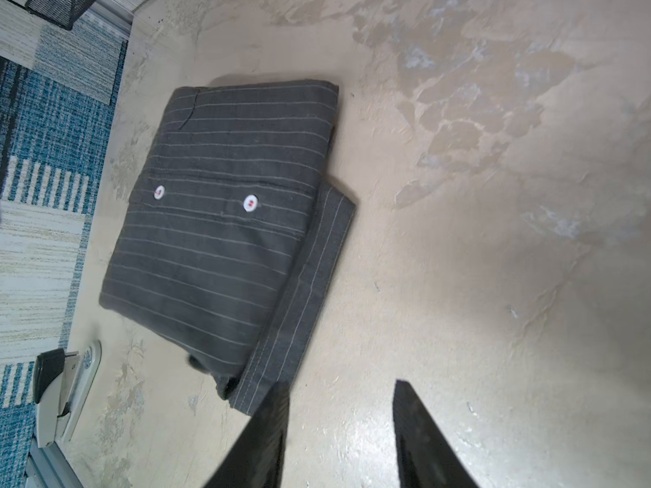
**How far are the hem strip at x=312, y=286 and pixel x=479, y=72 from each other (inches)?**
Approximately 6.6 in.

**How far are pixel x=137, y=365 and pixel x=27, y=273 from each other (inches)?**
Approximately 13.5 in.

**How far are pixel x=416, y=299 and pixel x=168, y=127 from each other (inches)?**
Approximately 10.8 in.

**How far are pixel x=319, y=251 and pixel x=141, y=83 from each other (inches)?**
Approximately 18.7 in.

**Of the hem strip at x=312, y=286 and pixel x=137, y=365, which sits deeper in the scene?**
That's pixel x=137, y=365.

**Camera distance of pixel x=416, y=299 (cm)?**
Maybe 17.7 cm.

